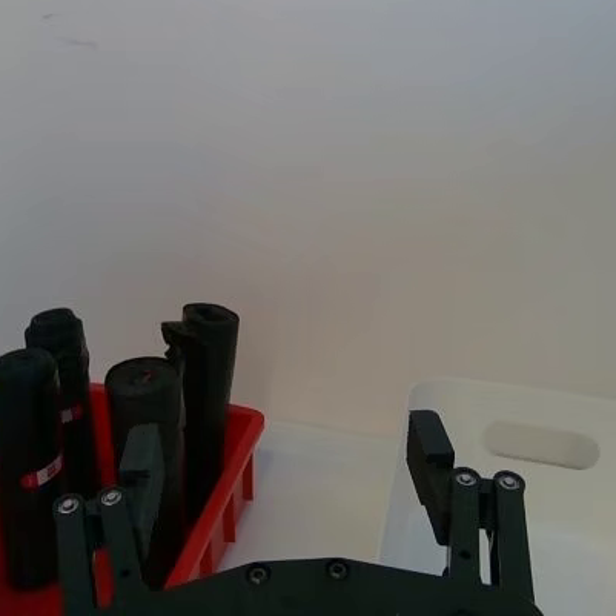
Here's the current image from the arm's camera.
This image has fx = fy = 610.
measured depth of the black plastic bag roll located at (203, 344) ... 421mm
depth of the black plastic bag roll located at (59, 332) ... 424mm
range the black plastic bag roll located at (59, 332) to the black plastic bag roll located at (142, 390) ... 114mm
